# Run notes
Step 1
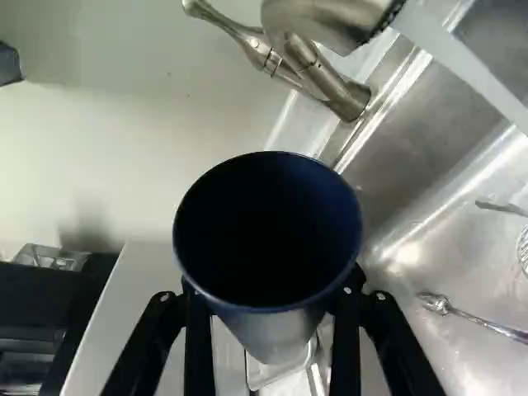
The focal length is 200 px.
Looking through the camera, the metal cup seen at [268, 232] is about 16 cm away.
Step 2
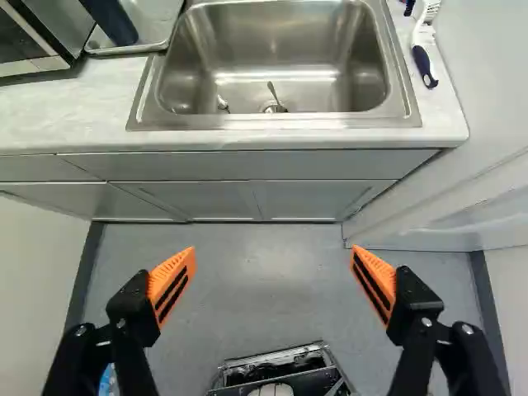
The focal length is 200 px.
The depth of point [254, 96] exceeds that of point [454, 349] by 59 cm.
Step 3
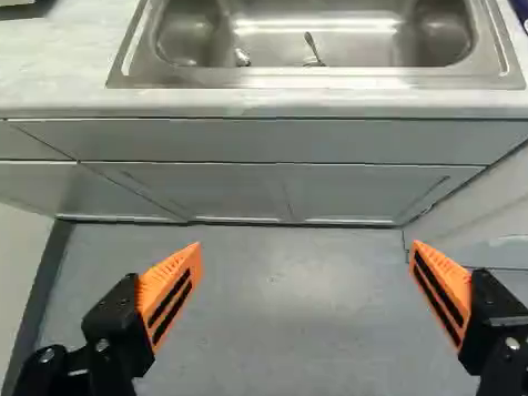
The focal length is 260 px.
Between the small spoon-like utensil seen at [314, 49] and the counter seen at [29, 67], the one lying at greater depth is the small spoon-like utensil.
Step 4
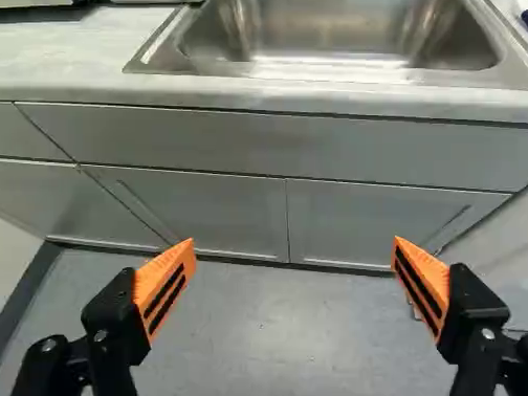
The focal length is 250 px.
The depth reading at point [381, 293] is 94 cm.
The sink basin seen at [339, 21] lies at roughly 61 cm from the camera.
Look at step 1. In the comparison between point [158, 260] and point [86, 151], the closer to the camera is point [86, 151].
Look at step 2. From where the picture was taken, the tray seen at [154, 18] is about 53 cm away.
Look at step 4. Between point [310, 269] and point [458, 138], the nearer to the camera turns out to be point [458, 138].
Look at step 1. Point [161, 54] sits 32 cm from the camera.
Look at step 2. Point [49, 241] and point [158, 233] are 48 cm apart.
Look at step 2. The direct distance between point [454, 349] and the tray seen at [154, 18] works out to 84 cm.
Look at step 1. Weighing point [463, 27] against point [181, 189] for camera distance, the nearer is point [463, 27].
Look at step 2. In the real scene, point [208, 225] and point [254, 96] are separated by 77 cm, point to point.
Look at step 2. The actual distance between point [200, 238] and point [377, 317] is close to 106 cm.
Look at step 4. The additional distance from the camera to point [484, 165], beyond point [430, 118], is 5 cm.
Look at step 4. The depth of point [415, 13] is 55 cm.
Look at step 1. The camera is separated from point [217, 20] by 22 cm.
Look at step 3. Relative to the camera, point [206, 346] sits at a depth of 106 cm.
